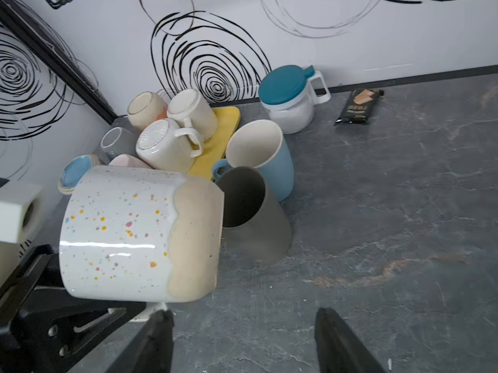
If I want a cropped picture showing the grey mug at pixel (256,233) without the white mug at pixel (165,150), should I cut from the left or right side?
Left

Which of the gripper's sides, left or right, faces the handle at pixel (186,131) from the wrist camera's view?
Left

Were this image turned on its side clockwise, would the white mug at pixel (165,150) be shown below or above the blue mug at pixel (258,149)?
Above

If each object's y is its pixel distance from the top edge of the image, which is nearer zero, the grey mug at pixel (256,233) or the handle at pixel (186,131)?
The handle

If the only one of the handle at pixel (186,131) and the grey mug at pixel (256,233) left unmoved is the one nearest the lens, is the grey mug at pixel (256,233) left unmoved?
Yes

